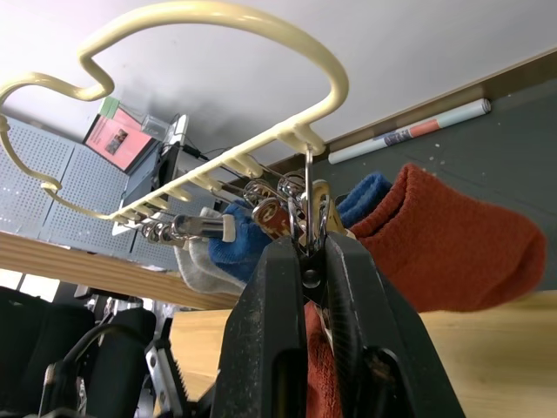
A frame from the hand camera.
In this picture, how far from the camera is point [384, 150]?
Answer: About 127.1 centimetres.
I'd like to know which is nearer the camera: point [364, 254] or point [437, 114].
Answer: Point [364, 254].
Measure point [437, 114] to point [364, 254], straight line.
Answer: About 122.8 centimetres.
From where the camera is, is point [193, 404] the more distant one compared to point [290, 316]? Return a boolean.
Answer: True
Point [267, 225] is how far from the camera?
Answer: About 13.5 centimetres.
